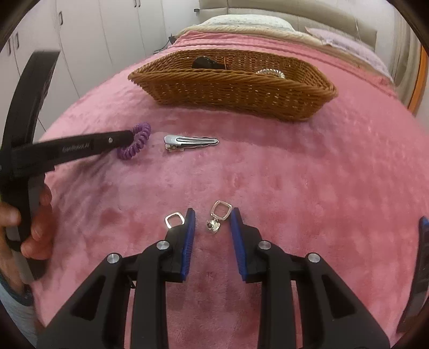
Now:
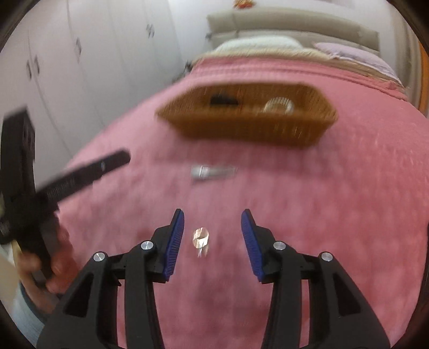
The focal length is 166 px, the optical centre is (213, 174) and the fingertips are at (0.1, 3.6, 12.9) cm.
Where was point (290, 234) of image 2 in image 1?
[283, 220]
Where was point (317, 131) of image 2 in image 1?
[313, 104]
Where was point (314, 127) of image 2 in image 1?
[310, 99]
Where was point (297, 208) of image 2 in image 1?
[291, 188]
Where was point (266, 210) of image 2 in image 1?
[254, 190]
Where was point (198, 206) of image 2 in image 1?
[172, 181]
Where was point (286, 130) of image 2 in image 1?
[278, 100]
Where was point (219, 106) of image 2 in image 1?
[203, 69]
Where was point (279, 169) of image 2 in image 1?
[268, 143]
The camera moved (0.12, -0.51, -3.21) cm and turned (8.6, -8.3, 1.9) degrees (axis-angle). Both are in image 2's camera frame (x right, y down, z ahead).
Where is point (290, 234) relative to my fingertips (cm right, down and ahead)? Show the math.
Same point in image 1: (283, 220)
Lens distortion: too large to triangulate
Depth ≈ 13.3 cm
Right of the camera ≈ 7.0 cm
Down from the camera ≈ 5.5 cm
Offset = (right, down, depth) − fingertips = (7.0, 5.5, 13.3) − (0.1, 3.6, 12.9) = (6.9, 1.9, 0.4) cm
Between the fingers? no
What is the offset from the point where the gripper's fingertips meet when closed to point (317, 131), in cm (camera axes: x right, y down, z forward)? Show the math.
Same point in image 1: (313, 104)
Lens distortion: large, but it has little effect on this depth
With the camera's turn undone = (313, 104) rotated by (-8.6, 8.3, -1.9) degrees = (340, 123)
Shift in x = 340 − 317 = 23 px
Pixels from centre = 340 − 213 = 127 px
Depth = (focal length × move right − pixels from centre × move ahead) / shift = (166 × 0.12 − 127 × (-3.21)) / 23 = (19.92 − (-407.67)) / 23 = 427.59 / 23 = 18.6 cm
Right of the camera ≈ 13.9 cm
Down from the camera ≈ -5.9 cm
Offset = (right, down, depth) − fingertips = (13.9, -5.9, 18.6) − (0.1, 3.6, 12.9) = (13.8, -9.5, 5.7) cm
Between the fingers? no
